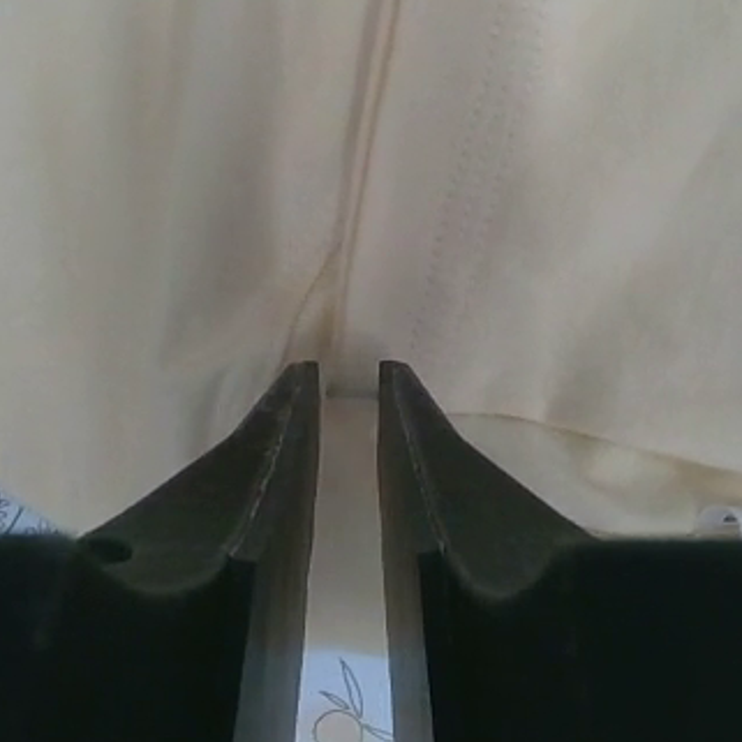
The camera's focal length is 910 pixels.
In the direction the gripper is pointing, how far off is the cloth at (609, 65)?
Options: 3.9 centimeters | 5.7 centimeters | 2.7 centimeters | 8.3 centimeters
3.9 centimeters
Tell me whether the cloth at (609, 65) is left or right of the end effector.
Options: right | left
right
